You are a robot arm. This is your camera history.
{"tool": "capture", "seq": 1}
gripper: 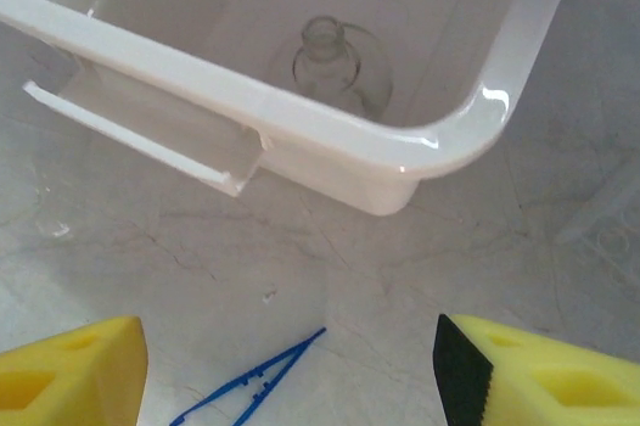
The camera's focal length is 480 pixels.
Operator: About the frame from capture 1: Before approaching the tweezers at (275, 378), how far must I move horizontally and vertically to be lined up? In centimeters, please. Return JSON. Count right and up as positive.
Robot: {"right_cm": -0.6, "up_cm": -16.5}
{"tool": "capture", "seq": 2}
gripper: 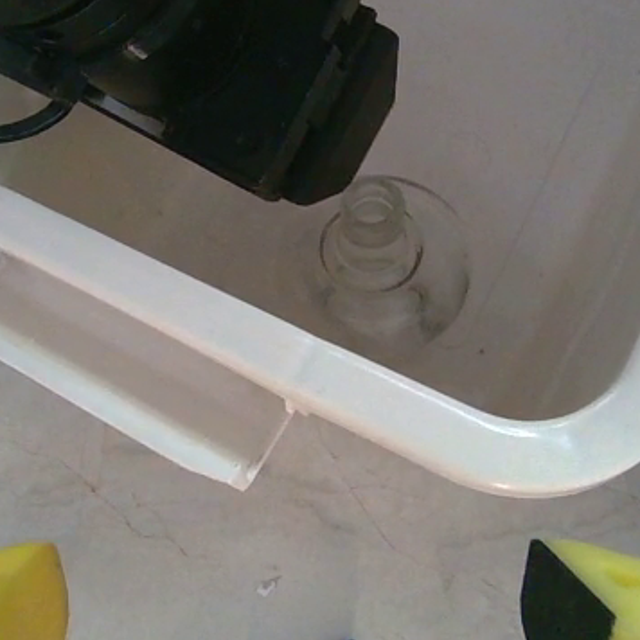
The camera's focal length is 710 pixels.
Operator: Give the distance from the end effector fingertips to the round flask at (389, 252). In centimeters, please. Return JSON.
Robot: {"estimate_cm": 17.3}
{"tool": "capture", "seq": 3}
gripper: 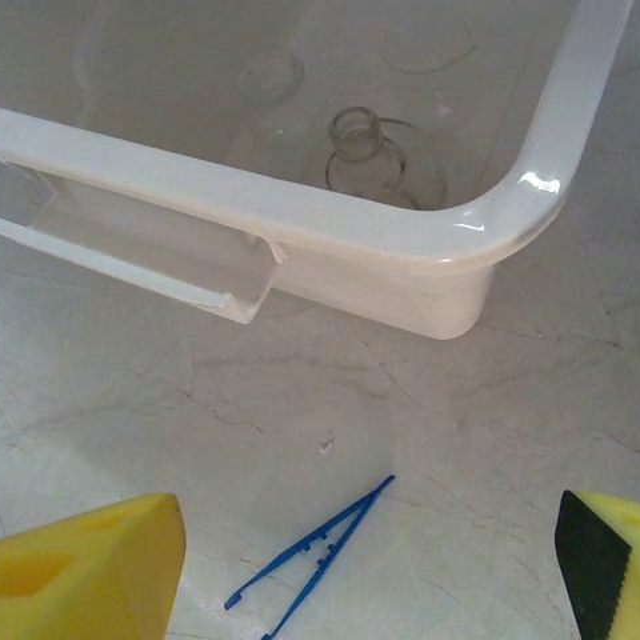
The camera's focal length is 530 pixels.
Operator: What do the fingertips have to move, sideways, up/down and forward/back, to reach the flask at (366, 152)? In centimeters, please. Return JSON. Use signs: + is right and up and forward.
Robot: {"right_cm": -0.1, "up_cm": 3.7, "forward_cm": 17.3}
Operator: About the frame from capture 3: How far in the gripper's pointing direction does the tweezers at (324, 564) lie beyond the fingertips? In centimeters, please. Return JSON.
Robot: {"estimate_cm": 11.3}
